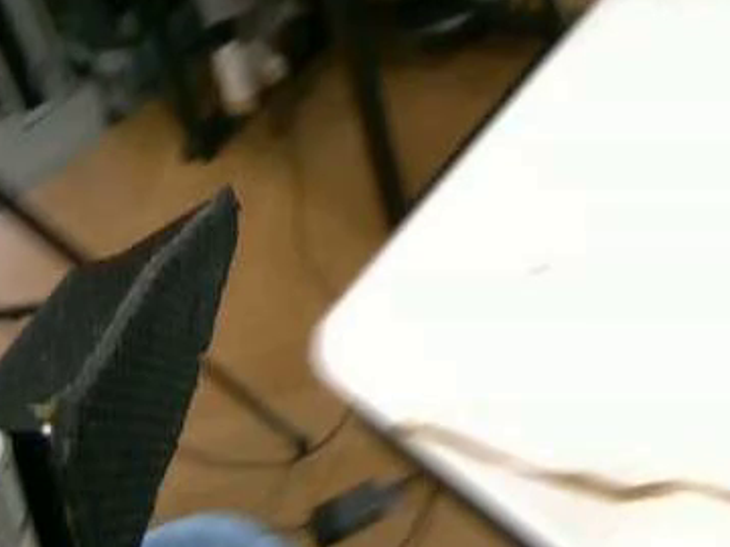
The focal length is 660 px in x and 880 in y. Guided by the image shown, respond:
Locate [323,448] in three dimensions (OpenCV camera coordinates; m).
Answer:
(-0.075, 0.248, 1.306)

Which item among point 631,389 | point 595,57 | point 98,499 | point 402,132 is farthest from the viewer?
point 402,132

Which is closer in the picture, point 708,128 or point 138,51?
point 708,128

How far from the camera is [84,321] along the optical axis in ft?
0.294

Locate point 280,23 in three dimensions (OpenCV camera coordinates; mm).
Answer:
(-254, -579, 2031)

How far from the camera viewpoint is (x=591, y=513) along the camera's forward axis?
255 millimetres

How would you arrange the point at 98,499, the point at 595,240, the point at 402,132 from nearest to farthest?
the point at 98,499 → the point at 595,240 → the point at 402,132

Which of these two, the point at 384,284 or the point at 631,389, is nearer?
the point at 631,389

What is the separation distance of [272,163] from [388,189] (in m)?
0.631

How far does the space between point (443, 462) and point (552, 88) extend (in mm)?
232

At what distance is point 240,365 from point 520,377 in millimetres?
1254

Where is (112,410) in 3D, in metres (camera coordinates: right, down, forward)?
(-0.030, 0.012, 0.085)

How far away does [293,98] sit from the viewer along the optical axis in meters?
2.195

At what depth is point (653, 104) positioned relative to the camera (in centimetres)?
39.2

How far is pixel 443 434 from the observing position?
0.981ft

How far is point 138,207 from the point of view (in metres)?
2.022

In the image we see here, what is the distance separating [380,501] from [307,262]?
23.30 inches

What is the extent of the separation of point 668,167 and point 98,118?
7.945 ft

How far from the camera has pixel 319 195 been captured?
1815mm

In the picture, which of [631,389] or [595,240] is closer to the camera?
[631,389]

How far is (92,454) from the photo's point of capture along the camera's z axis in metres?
0.081

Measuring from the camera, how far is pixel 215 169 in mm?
2042

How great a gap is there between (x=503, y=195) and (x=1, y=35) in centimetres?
260.7
